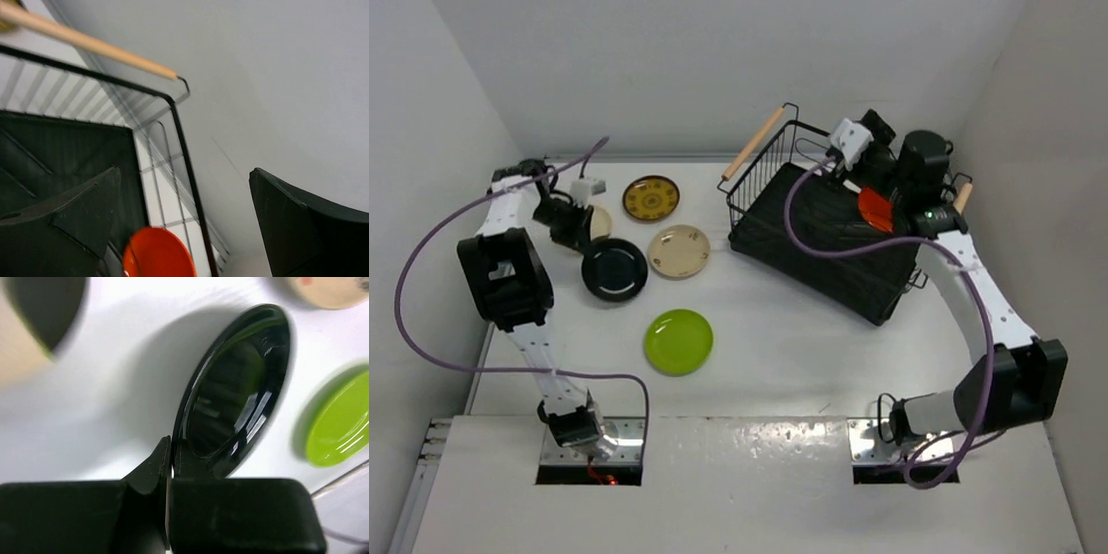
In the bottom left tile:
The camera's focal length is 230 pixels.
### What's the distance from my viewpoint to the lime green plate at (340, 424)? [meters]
The lime green plate at (340, 424) has a depth from the camera of 0.299 m.

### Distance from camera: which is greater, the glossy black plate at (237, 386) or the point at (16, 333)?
In terms of distance to the camera, between the glossy black plate at (237, 386) and the point at (16, 333) the larger belongs to the glossy black plate at (237, 386).

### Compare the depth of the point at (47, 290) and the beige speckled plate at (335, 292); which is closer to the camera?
Between the point at (47, 290) and the beige speckled plate at (335, 292), the one closer to the camera is the point at (47, 290).

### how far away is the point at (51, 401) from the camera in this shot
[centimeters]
From the lens, the point at (51, 401) is about 16.3 cm away.

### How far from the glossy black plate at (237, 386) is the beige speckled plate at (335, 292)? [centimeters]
The actual distance between the beige speckled plate at (335, 292) and the glossy black plate at (237, 386) is close to 11.3 cm.

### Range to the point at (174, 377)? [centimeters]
The point at (174, 377) is at a depth of 18.6 cm.

